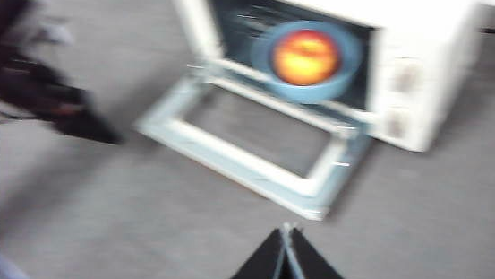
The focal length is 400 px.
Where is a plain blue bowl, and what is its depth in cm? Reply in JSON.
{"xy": [335, 85], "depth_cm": 46.8}
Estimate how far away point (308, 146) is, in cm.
58.5
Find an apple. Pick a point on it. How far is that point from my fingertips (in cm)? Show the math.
Where the fingertips would meet: pixel (287, 238), depth: about 13.4 cm
Apple: pixel (307, 56), depth: about 47.3 cm
Ahead = object depth - fingertip depth = 47.3 - 13.4 = 33.9 cm
Right of the fingertips: about 2.4 cm
Down from the fingertips: about -14.8 cm
Straight-line distance = sqrt(ahead^2 + right^2 + down^2) = sqrt(33.9^2 + 2.4^2 + (-14.8)^2) = 37.1 cm
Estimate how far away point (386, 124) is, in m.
0.518
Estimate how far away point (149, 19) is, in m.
0.792
